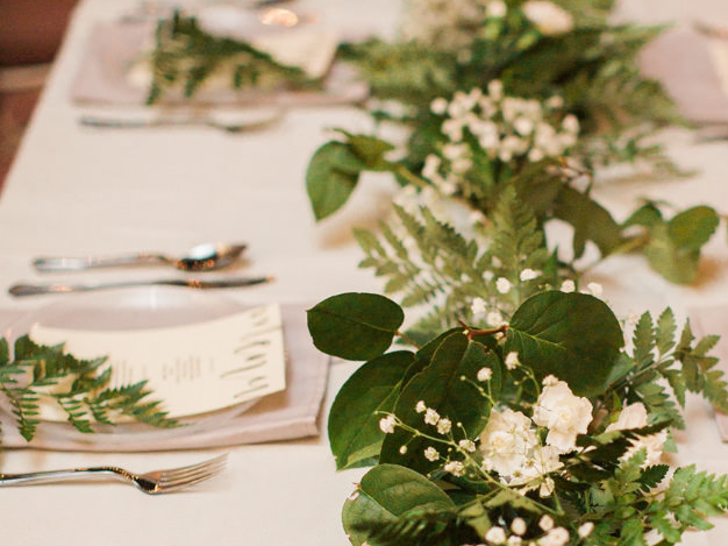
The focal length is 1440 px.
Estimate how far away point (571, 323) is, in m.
0.89
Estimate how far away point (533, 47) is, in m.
1.28
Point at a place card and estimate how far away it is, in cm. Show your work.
Position in the image: (190, 356)
Edges: (34, 338), (284, 362)
Size in pixels = √((284 − 34)² + (362 − 338)²) = 251 px
Actual size ≈ 19.0 cm
Depth = focal length × actual size ÷ size in pixels = 1440 × 19.0 ÷ 251 = 109.0 cm
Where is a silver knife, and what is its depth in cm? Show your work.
Position in the image: (158, 283)
Edges: (8, 289), (272, 279)
Size in pixels = √((272 − 8)² + (289 − 279)²) = 264 px
Actual size ≈ 21.0 cm
Depth = focal length × actual size ÷ size in pixels = 1440 × 21.0 ÷ 264 = 114.5 cm
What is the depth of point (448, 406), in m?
0.89
